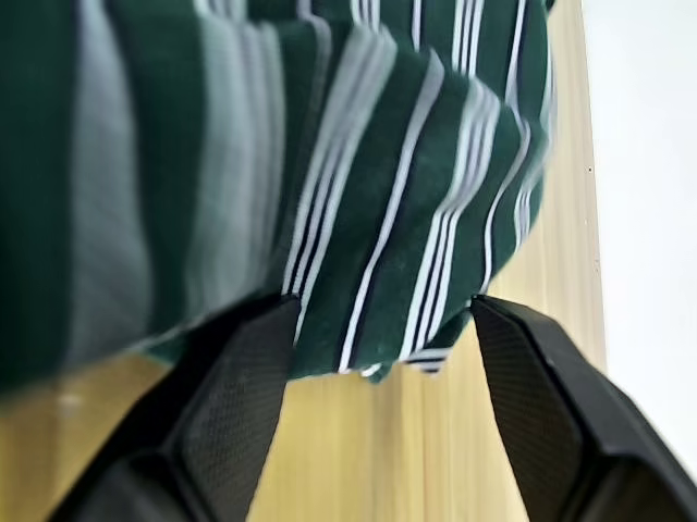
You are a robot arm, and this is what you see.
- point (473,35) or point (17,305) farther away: point (473,35)
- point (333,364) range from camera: 10.9 cm
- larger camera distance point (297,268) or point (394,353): point (394,353)
